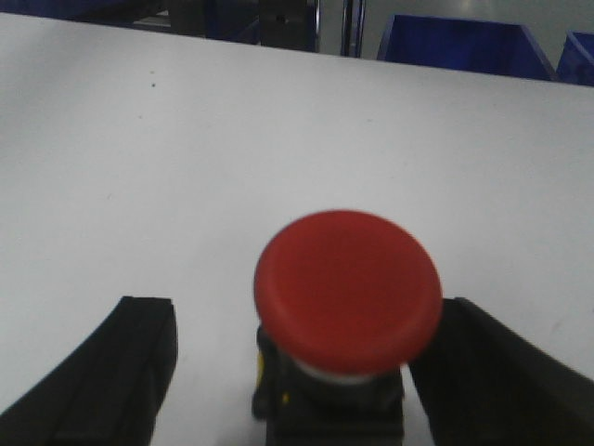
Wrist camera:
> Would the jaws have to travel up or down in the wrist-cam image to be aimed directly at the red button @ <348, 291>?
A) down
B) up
B
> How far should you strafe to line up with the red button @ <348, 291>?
right 0.009 m
